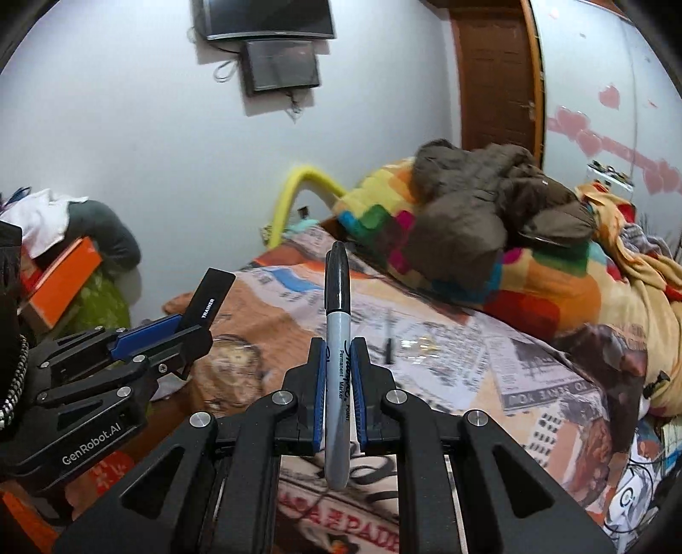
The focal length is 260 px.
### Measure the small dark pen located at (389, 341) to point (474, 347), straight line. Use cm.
about 14.6 cm

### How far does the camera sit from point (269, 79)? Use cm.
about 89.6 cm

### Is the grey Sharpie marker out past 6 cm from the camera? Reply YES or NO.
YES

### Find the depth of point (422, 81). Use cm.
about 166.7 cm

